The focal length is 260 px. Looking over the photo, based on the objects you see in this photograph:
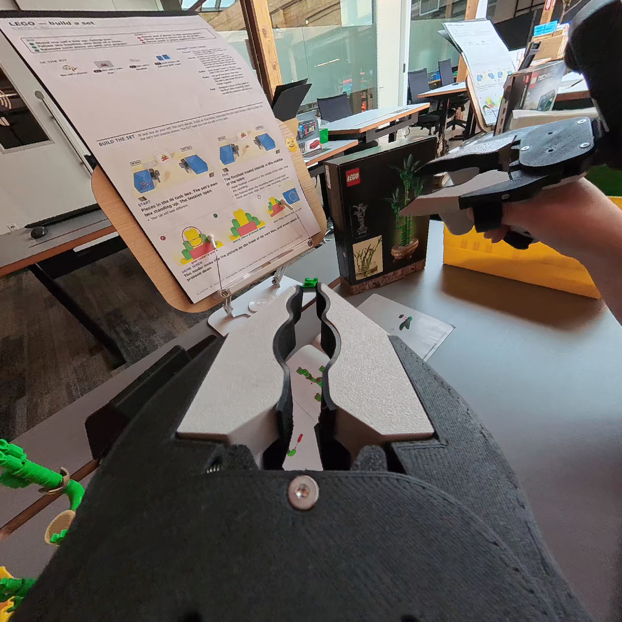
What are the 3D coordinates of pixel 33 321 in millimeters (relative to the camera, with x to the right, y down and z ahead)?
(-2393, 94, 2250)

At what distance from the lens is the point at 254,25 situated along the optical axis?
92.54 inches

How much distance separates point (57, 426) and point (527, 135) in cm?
77.1

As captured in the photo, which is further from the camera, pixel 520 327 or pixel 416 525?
pixel 520 327

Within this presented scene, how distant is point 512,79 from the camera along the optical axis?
0.861 metres

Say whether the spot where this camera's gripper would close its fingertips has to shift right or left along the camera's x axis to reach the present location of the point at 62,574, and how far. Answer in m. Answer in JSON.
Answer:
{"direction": "left", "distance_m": 0.041}

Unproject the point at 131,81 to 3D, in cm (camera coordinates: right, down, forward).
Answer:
(-24.3, -31.0, 35.2)

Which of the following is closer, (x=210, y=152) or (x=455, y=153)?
(x=455, y=153)

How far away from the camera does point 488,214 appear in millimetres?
257

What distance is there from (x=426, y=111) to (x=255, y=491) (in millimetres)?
5364

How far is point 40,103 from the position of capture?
9.359 feet

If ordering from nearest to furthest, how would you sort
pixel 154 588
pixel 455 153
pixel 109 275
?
pixel 154 588, pixel 455 153, pixel 109 275

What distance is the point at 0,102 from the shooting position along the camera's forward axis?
2.695 meters

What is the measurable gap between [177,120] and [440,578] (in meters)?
0.506

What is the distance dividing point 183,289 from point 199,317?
1575 millimetres

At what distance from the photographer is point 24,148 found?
2879mm

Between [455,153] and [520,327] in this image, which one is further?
[520,327]

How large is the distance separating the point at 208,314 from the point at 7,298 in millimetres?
2604

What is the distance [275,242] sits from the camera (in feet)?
1.558

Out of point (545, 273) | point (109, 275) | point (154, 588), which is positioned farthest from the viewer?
point (109, 275)

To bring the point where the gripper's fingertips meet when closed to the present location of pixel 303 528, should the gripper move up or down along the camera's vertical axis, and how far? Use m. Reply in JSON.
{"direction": "down", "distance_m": 0.052}

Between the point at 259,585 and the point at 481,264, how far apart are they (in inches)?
25.31

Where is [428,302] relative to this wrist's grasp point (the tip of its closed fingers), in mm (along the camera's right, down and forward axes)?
(236, -3, 370)

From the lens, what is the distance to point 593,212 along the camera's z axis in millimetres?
229

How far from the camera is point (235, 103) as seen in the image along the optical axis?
41.6cm

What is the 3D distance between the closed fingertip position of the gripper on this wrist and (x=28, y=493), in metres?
0.529

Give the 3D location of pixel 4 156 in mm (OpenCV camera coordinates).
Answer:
(-3301, -1660, 2806)
